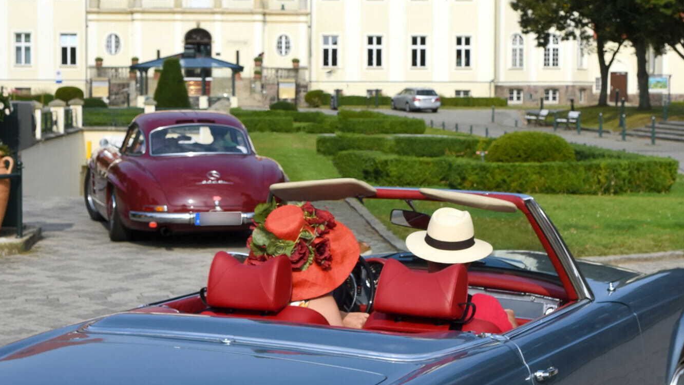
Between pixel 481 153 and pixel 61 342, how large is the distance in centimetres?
1761

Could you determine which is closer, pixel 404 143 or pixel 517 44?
pixel 404 143

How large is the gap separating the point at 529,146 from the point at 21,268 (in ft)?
38.8

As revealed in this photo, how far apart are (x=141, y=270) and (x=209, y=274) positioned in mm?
6182

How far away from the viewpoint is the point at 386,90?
62098 millimetres

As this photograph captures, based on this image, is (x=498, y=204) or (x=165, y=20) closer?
(x=498, y=204)

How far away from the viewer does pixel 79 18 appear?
2360 inches

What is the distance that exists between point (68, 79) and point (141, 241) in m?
51.2

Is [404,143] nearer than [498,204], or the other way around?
[498,204]

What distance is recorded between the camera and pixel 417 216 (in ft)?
13.4

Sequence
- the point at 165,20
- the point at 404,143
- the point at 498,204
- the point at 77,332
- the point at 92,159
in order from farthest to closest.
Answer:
1. the point at 165,20
2. the point at 404,143
3. the point at 92,159
4. the point at 498,204
5. the point at 77,332

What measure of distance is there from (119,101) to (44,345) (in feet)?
180

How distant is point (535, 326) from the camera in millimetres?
3470

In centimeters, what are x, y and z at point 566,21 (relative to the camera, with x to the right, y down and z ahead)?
(1071, -816, 4427)

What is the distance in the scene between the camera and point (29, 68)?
6027 centimetres

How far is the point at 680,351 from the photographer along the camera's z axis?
4.34m

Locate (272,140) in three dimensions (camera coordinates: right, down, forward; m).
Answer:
(-2.20, -1.64, 29.24)

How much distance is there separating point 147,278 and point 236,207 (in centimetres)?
173

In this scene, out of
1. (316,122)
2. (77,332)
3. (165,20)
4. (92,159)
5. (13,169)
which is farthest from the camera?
(165,20)

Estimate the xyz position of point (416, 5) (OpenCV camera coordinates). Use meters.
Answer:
(5.01, -12.64, 62.55)

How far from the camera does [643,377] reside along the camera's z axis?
13.1 ft

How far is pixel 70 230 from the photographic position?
12466 mm

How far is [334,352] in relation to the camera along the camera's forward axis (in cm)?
282
